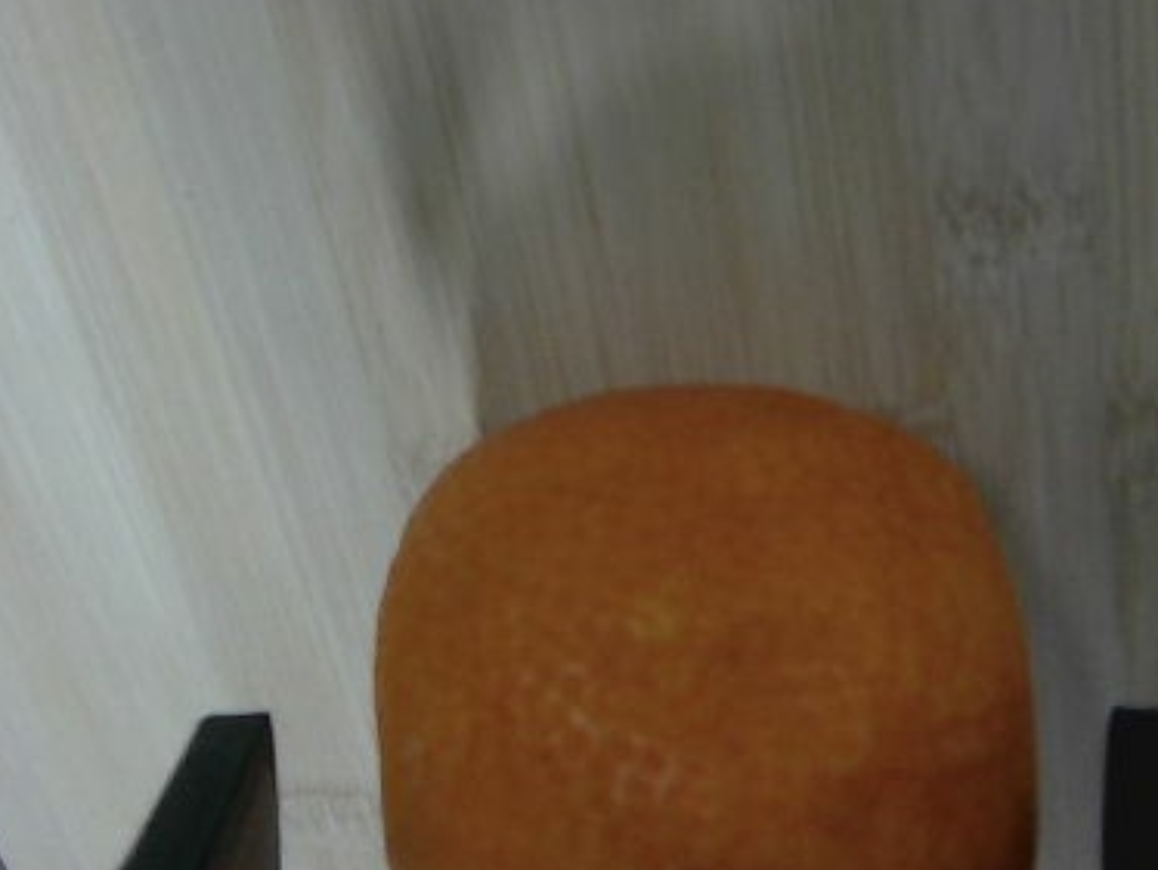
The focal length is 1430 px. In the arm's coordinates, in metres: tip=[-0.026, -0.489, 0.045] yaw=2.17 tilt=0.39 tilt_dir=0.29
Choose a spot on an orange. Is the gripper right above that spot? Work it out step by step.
Orange: pixel (701, 654)
Going straight down, the gripper lands at: (691, 584)
Offset right in the image ≈ 0.003 m
Offset up in the image ≈ 0.029 m (measured in the arm's xy plane; from this camera angle, the point appears below the landing spot)
Image right, in the arm's axes = (cos(yaw), sin(yaw)) = (cos(2.17), sin(2.17)) = (-0.564, 0.826)
Image up, in the arm's axes = (-sin(yaw), cos(yaw)) = (-0.826, -0.564)
Move = offset right · image right + offset up · image up = 0.003 · (-0.564, 0.826) + 0.029 · (-0.826, -0.564) = (-0.026, -0.014) m
New position = tip + move = (-0.026, -0.489) + (-0.026, -0.014) = (-0.052, -0.503) m
Length of the move = √((-0.026)² + (-0.014)²) = 0.030 m
Lined up (within 0.02 m)? 0.030 ≥ 0.02, so no
